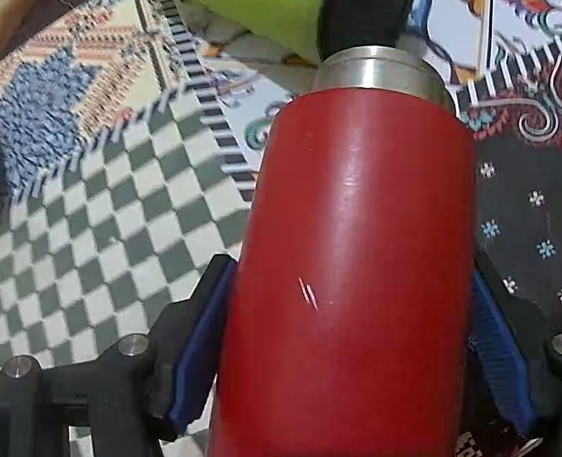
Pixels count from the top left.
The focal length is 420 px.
Estimate the camera's range to the spot at pixel (282, 408). A rough figure will do.
0.08 m

In this image, which is closer: the spot at pixel (220, 170) or the red flask at (344, 295)?
the red flask at (344, 295)

How far away from the viewer does the spot at pixel (75, 20) sit? A rough figure will do.
0.27 m

What depth does the camera see the spot at pixel (333, 129) at? A rough figure will do.
0.09 m

Estimate depth: the spot at pixel (403, 393). A rough figure will do.
0.08 m

